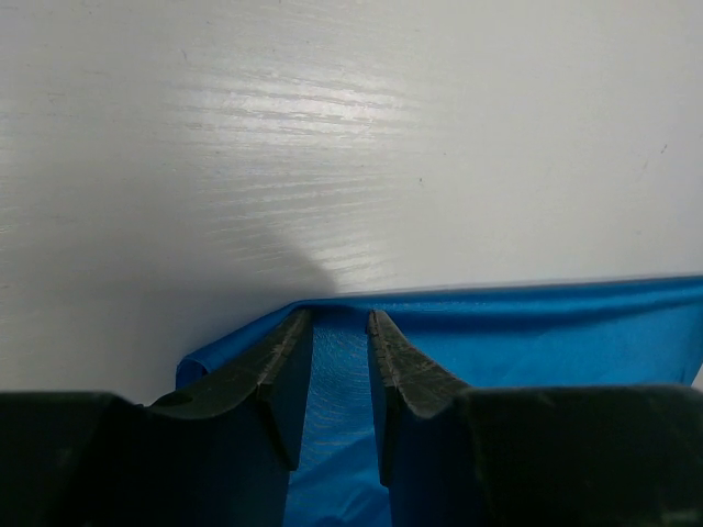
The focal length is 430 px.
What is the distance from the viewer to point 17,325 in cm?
10.5

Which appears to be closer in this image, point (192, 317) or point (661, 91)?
point (192, 317)

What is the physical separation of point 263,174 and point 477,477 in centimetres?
10.6

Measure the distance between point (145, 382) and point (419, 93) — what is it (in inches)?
4.89

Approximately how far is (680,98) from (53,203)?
0.927 ft

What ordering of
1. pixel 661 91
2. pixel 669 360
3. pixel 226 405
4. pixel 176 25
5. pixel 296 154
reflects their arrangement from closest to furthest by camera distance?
pixel 226 405
pixel 176 25
pixel 296 154
pixel 661 91
pixel 669 360

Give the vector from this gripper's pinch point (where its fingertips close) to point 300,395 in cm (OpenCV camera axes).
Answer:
(-1.0, 2.1, -2.4)

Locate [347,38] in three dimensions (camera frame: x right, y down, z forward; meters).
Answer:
(-0.002, -0.065, 0.121)

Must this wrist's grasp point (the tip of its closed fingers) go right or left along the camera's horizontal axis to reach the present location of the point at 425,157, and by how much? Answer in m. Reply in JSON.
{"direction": "right", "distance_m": 0.031}

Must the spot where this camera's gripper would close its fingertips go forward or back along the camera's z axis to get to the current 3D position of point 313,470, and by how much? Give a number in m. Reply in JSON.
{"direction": "forward", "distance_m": 0.030}

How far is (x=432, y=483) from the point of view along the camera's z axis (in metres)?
0.051

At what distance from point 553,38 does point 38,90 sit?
0.548 feet

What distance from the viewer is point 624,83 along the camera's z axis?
0.195 m

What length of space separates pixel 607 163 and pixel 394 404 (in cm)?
20.3

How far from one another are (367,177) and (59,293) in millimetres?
93

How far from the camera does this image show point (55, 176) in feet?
0.321

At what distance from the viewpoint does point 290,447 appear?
0.106m

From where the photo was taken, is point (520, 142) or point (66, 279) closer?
point (66, 279)

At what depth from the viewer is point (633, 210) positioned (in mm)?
247

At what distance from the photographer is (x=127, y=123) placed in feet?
0.333

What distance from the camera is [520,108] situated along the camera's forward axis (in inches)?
6.54

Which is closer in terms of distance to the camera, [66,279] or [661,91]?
[66,279]

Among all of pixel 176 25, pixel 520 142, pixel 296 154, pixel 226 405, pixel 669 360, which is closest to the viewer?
pixel 226 405

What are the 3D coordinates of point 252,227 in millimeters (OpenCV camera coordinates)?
(-30, -12, 127)

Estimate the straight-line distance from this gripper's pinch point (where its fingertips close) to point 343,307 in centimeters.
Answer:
0.8

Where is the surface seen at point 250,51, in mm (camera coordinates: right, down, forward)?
(-27, -56, 110)

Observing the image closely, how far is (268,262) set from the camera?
13.4cm
